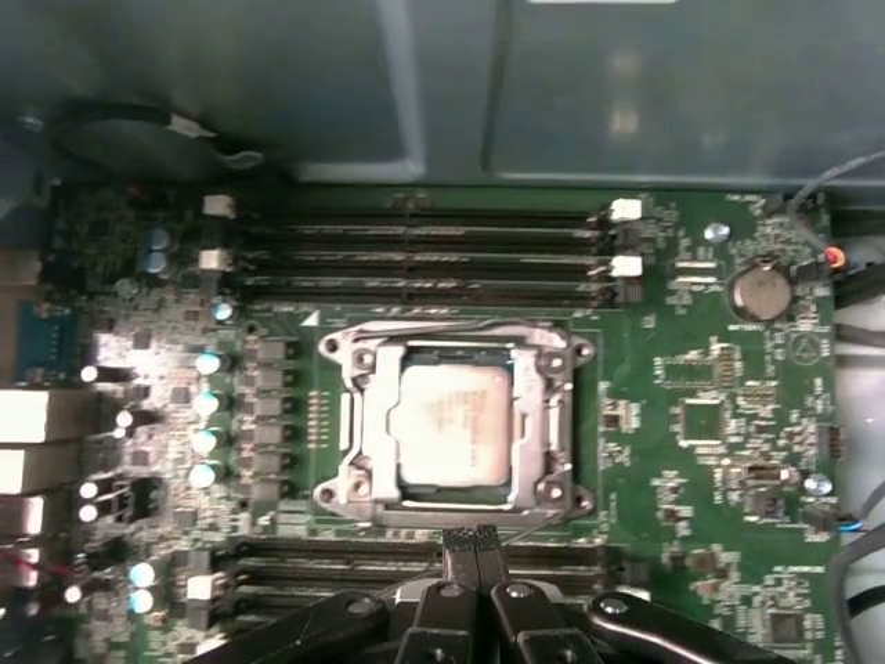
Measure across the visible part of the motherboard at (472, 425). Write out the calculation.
Actual size ≈ 27.7 cm
Edge pixels: (97, 425), (834, 425)
Size in the image = 834 − 97 = 737 px
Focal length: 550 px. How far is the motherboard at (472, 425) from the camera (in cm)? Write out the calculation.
Depth = focal length × actual size / size in the image = 550 × 27.7 / 737 = 20.7 cm
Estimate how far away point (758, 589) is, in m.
0.20
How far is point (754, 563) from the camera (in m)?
0.20
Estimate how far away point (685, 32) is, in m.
0.12
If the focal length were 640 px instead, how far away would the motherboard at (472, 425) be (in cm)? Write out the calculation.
Depth = focal length × actual size / size in the image = 640 × 27.7 / 737 = 24.1 cm
